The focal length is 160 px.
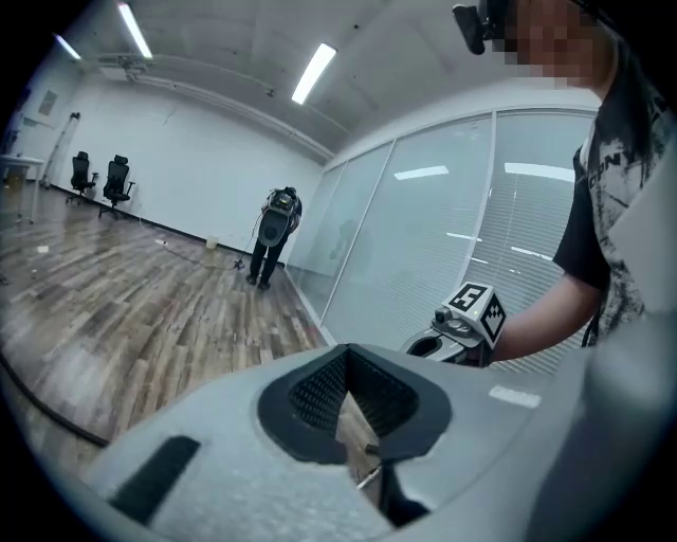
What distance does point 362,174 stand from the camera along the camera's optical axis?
1.923 metres

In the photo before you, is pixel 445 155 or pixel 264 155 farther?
pixel 264 155

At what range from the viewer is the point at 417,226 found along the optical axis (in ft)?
3.617

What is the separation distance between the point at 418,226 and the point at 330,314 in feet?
4.020

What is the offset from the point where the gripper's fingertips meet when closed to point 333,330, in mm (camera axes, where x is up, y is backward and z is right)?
(-583, -1478, -118)

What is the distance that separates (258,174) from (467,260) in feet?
12.136

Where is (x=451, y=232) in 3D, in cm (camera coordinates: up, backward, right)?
(23.1, -88.6, 66.8)

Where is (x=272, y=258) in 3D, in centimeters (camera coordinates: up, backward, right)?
(14.0, -207.7, -98.2)

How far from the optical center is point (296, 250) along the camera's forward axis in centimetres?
321.0

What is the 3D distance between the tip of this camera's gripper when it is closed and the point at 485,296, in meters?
0.199

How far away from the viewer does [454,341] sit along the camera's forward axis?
0.187 metres

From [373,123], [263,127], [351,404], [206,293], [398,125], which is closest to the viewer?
[351,404]

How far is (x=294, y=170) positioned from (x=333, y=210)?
1.765 metres

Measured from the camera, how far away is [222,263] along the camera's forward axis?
7.351 feet

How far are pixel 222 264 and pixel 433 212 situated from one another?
2842 mm

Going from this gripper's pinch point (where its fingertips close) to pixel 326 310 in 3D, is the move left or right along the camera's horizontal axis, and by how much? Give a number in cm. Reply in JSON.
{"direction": "left", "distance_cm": 21.3}

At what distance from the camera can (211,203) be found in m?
2.505

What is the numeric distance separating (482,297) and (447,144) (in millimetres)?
1481

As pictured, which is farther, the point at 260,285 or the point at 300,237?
the point at 300,237

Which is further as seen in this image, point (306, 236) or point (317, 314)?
point (306, 236)

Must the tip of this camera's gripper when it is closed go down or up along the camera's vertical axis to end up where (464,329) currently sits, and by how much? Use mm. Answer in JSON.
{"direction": "down", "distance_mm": 30}

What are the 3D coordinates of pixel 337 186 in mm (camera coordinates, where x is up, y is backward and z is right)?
(1332, -2427, -105)

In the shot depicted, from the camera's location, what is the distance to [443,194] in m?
0.969

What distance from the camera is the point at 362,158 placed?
80.81 inches

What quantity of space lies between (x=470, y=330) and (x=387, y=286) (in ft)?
3.403

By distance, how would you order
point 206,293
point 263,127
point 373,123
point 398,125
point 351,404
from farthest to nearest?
point 263,127
point 373,123
point 398,125
point 206,293
point 351,404

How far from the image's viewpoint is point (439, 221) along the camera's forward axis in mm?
963
